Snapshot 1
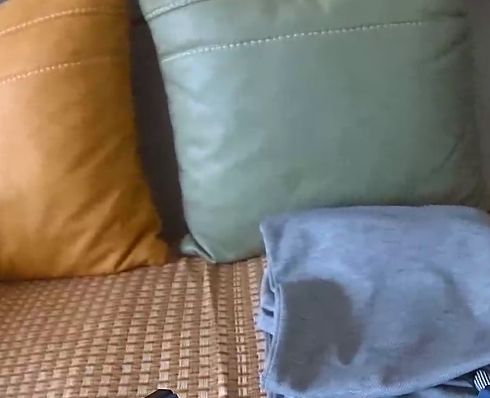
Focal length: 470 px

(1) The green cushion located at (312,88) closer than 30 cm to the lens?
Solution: No
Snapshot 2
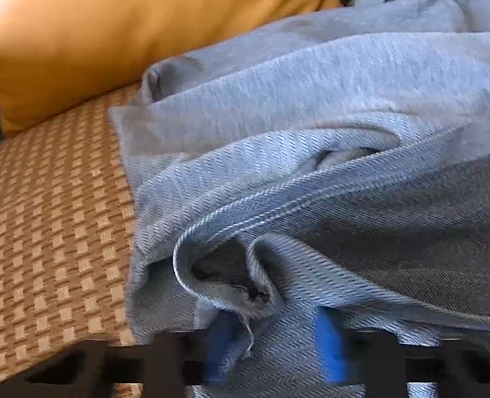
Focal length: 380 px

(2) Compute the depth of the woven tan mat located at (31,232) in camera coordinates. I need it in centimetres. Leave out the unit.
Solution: 25.9
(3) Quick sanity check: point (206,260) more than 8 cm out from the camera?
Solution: Yes
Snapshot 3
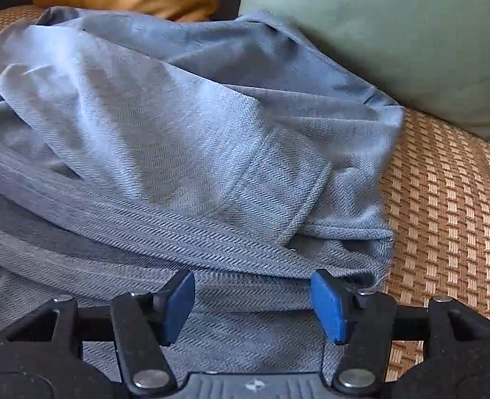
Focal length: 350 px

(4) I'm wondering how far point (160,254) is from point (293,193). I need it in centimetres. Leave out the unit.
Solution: 9.6
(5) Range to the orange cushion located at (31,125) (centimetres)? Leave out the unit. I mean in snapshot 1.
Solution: 53.7
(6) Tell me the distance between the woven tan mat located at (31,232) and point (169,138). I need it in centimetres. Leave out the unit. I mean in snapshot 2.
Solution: 13.2
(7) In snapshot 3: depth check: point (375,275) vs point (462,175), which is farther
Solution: point (462,175)
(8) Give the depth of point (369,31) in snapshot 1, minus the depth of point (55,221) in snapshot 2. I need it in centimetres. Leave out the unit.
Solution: 23.9
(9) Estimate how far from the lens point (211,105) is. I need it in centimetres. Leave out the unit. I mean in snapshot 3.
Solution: 27.2
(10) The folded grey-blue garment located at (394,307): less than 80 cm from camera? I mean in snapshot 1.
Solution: Yes
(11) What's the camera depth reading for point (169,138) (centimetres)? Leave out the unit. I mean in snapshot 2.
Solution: 25.0
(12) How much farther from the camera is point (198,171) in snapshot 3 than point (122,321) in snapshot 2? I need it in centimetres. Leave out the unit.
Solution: 4.5
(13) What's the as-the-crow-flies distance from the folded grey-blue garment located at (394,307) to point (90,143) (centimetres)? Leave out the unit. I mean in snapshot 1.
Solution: 40.4
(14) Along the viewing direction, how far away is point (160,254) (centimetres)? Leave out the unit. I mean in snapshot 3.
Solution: 18.1
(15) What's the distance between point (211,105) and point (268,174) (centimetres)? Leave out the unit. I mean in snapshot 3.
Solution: 8.0
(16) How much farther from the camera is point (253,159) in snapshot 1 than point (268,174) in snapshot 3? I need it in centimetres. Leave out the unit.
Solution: 31.4
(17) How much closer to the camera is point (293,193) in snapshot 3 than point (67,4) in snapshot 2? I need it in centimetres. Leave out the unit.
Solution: 6.1
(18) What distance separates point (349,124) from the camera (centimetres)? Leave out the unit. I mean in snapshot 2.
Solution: 20.0
